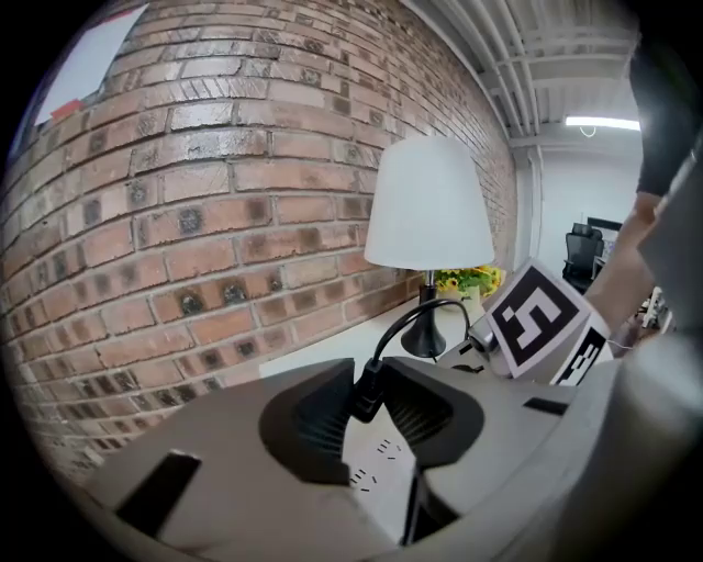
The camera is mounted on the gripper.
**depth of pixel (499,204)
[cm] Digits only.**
120.8

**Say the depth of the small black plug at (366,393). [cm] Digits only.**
9.5

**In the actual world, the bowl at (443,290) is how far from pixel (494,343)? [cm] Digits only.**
no bowl in view

